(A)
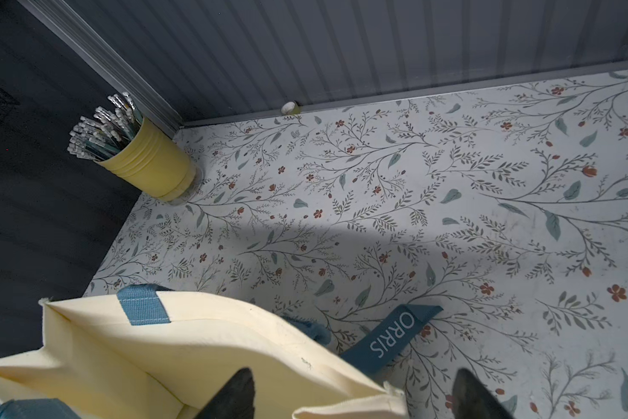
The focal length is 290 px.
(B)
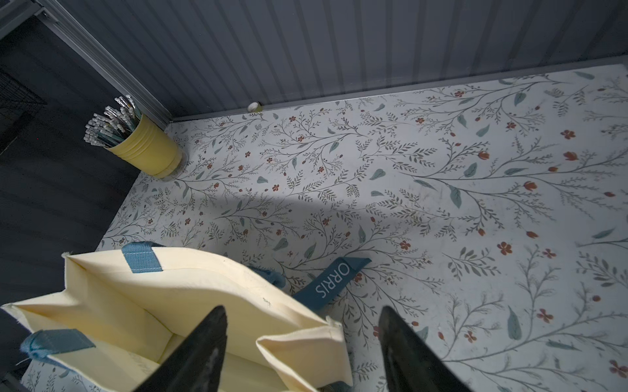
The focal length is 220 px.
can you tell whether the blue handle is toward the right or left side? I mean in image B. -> left
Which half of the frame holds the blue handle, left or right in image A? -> left
